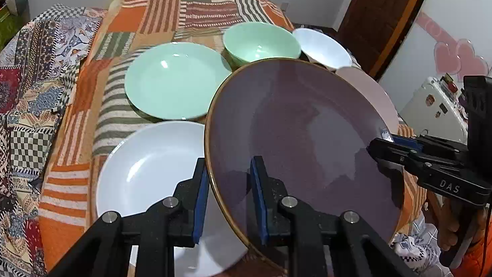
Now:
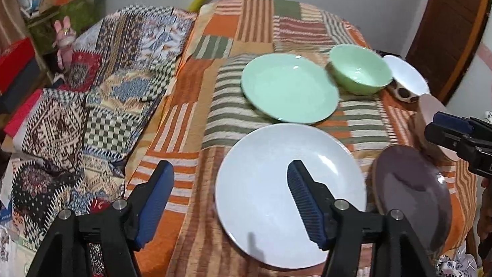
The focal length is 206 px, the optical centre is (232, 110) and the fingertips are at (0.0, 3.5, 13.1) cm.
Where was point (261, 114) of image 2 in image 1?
[143, 114]
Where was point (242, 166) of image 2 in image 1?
[121, 172]
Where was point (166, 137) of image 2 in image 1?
[66, 150]
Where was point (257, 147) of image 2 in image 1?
[134, 151]
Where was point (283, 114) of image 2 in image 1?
[165, 112]
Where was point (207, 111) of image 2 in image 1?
[97, 118]
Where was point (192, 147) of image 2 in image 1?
[85, 157]
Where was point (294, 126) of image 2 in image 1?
[173, 124]
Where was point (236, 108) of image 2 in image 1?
[120, 111]
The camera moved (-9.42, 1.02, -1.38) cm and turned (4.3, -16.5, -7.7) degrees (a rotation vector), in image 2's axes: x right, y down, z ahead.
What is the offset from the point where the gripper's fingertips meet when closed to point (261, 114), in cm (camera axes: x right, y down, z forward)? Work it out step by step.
In image 1: (143, 114)
Lens distortion: too large to triangulate
Depth by eye: about 33.3 cm
Right of the camera = (x - centre x) * depth / focal length = (261 - 232) * 33.3 / 206 = 4.7 cm
Down from the camera = (y - centre y) * depth / focal length = (114 - 110) * 33.3 / 206 = 0.6 cm
From the fingertips = (right, down, depth) - fingertips = (4.7, 0.6, 33.3) - (0.0, 3.5, 13.1) = (4.7, -2.9, 20.2) cm
Between the fingers? no
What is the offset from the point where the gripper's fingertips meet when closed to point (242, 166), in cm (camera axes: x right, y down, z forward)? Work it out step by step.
In image 1: (121, 172)
Lens distortion: too large to triangulate
Depth by eye: about 25.4 cm
Right of the camera: about 1.3 cm
Down from the camera: about 7.1 cm
From the fingertips = (right, down, depth) - fingertips = (1.3, 7.1, 25.4) - (0.0, 3.5, 13.1) = (1.3, 3.6, 12.3) cm
Between the fingers? no
